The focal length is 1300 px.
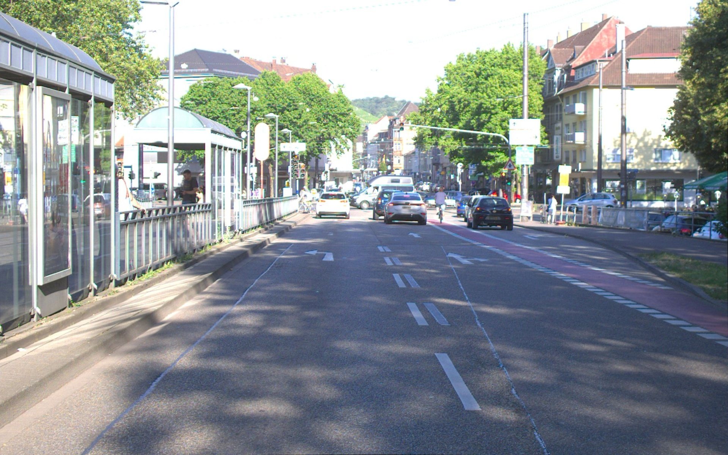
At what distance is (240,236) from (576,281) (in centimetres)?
1080

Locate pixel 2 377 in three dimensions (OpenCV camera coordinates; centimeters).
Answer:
(-258, 110, 933)

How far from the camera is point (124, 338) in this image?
12.4 meters

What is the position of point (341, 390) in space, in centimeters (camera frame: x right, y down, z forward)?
(-16, 128, 1001)

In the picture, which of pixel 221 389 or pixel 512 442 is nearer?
pixel 512 442

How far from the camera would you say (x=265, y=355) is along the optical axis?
1196 cm

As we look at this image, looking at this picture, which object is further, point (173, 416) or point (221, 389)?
point (221, 389)

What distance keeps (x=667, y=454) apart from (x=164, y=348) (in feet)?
19.4

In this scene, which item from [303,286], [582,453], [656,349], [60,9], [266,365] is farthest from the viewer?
[60,9]

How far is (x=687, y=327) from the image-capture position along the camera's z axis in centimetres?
1516

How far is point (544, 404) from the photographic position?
9.59m

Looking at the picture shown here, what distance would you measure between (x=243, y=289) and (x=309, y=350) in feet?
23.5

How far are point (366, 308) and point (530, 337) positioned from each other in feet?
11.5

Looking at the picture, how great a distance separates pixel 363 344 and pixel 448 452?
5388mm

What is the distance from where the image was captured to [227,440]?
8.03 m

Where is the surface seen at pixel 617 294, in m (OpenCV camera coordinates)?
(3.87, 1.08, 19.65)

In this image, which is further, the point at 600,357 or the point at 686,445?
the point at 600,357

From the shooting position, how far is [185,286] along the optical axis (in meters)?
18.2

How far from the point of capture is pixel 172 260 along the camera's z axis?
20.6 metres

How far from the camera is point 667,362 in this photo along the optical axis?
1196 centimetres

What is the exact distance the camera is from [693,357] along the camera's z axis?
12.3 meters

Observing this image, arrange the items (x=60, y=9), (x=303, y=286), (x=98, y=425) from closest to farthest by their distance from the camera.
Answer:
1. (x=98, y=425)
2. (x=303, y=286)
3. (x=60, y=9)

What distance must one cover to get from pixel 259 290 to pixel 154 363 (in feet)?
26.1
